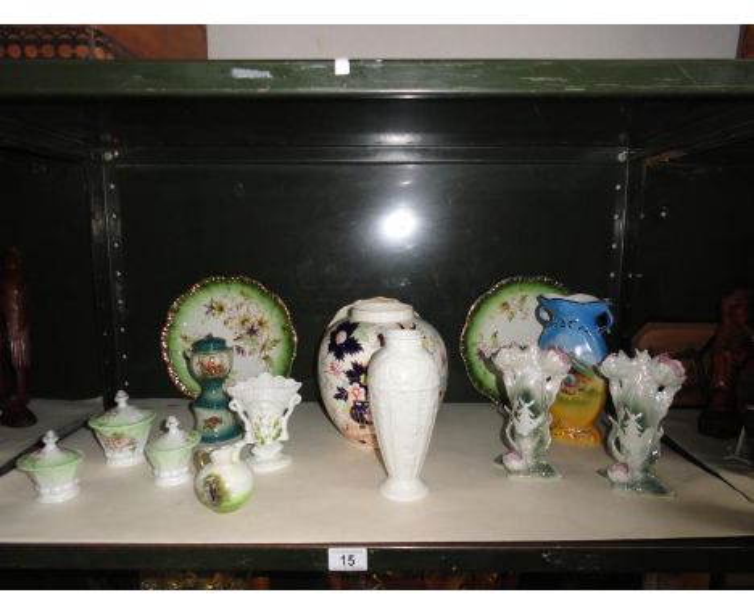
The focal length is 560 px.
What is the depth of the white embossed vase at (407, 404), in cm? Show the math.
Opposite edges: (403, 328), (403, 501)
True span ≈ 24.5 cm
Span in pixels = 501 − 328 = 173 px
Depth = focal length × true span / span in pixels = 560 × 24.5 / 173 = 79.3 cm
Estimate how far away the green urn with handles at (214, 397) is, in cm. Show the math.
Opposite edges: (207, 335), (219, 444)
True span ≈ 19.9 cm
Span in pixels = √((219 − 207)² + (444 − 335)²) = 110 px
Depth = focal length × true span / span in pixels = 560 × 19.9 / 110 = 101.3 cm
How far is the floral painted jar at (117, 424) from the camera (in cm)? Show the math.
Opposite edges: (154, 413), (106, 462)
True span ≈ 11.4 cm
Span in pixels = √((154 − 106)² + (462 − 413)²) = 69 px
Depth = focal length × true span / span in pixels = 560 × 11.4 / 69 = 92.5 cm
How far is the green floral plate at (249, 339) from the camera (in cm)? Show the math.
Opposite edges: (160, 337), (297, 337)
True span ≈ 29.4 cm
Span in pixels = 297 − 160 = 137 px
Depth = focal length × true span / span in pixels = 560 × 29.4 / 137 = 120.2 cm
